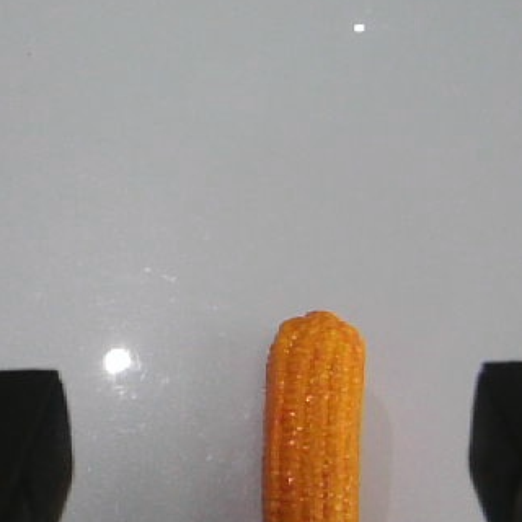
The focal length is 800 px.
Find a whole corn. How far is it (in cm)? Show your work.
Location: (314, 374)
Edge pixels: (263, 463), (357, 466)
Span in the image = √((357 − 263)² + (466 − 463)²) = 94 px
Actual span ≈ 4.0 cm
Depth = focal length × actual span ÷ span in the image = 800 × 4.0 ÷ 94 = 34.0 cm
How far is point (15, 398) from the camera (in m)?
0.104
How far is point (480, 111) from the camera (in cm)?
52.8
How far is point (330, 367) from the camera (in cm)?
36.2
